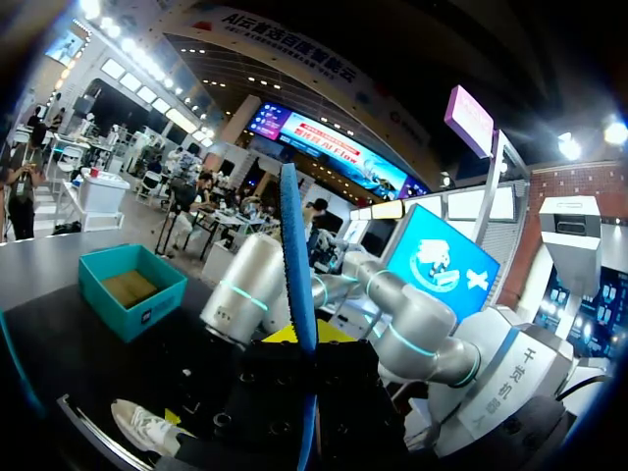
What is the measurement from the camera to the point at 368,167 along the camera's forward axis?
656.9 centimetres

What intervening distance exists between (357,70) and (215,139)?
5508 millimetres

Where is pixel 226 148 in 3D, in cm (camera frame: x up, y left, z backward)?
(336.1, 315.9, -662.5)

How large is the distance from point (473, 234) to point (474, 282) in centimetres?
55.1

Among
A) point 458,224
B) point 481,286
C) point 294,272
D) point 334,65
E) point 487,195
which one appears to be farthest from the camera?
point 334,65

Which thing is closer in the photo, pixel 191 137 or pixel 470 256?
pixel 470 256

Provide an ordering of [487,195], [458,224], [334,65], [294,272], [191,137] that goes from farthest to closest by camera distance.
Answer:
[191,137] → [334,65] → [458,224] → [487,195] → [294,272]

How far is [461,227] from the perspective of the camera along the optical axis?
9.188 ft

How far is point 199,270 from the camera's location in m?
2.613

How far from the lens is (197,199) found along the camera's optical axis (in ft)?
9.263

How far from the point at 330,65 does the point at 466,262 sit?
6.270m

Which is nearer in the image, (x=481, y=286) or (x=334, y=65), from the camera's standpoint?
(x=481, y=286)

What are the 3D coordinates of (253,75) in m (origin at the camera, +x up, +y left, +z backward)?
(5.260, 1.868, -4.860)

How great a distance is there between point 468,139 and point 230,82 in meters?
7.578

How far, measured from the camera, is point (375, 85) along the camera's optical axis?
4647 millimetres

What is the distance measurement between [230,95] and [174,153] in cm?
360.3

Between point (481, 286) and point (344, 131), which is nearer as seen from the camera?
point (481, 286)

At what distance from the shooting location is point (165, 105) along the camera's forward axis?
13.625 ft

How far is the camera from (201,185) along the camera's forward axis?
281.2 cm

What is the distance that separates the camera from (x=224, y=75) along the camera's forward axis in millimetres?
4953

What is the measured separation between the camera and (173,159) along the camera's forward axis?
4355 mm

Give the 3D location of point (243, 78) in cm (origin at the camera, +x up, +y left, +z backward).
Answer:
(540.6, 228.1, -506.6)

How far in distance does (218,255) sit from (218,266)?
14.4 centimetres
